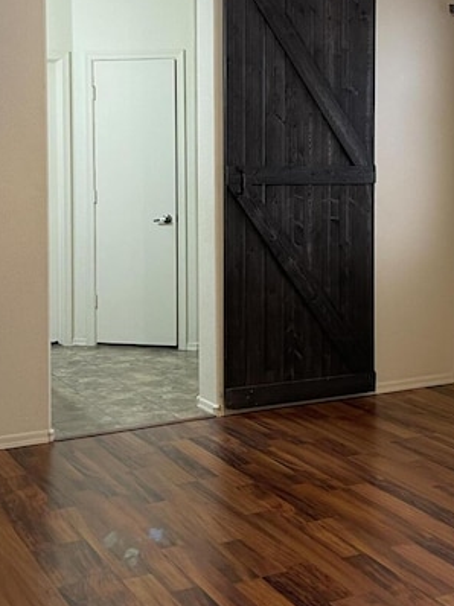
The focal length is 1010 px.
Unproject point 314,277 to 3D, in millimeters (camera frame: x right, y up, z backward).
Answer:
(477, 139, -5523)

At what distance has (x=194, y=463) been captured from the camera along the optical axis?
14.9 ft

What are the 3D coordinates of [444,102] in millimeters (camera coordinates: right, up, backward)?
(1265, 1164, -5793)

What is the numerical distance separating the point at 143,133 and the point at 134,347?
149 cm

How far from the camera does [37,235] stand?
4.82 metres

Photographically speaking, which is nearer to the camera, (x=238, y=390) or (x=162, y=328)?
(x=238, y=390)

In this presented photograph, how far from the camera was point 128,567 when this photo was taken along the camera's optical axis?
136 inches

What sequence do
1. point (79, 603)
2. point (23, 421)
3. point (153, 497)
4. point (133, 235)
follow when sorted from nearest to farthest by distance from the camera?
point (79, 603), point (153, 497), point (23, 421), point (133, 235)

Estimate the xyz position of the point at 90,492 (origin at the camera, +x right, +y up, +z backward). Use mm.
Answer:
(-544, -751, -4195)

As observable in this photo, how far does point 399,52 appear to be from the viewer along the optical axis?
5.61 meters

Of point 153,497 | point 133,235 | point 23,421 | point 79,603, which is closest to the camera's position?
point 79,603

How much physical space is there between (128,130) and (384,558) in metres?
4.22

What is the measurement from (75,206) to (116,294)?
0.68 m

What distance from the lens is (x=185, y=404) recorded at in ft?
18.4

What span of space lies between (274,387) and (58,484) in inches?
61.0

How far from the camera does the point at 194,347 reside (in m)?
7.02

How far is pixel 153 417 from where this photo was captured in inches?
210

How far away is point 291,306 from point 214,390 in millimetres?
612

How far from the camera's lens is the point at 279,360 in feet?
18.0

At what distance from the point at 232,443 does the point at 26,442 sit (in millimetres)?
962

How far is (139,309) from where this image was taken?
279 inches

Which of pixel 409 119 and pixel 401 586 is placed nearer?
pixel 401 586

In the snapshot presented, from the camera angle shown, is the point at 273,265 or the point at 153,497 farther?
the point at 273,265
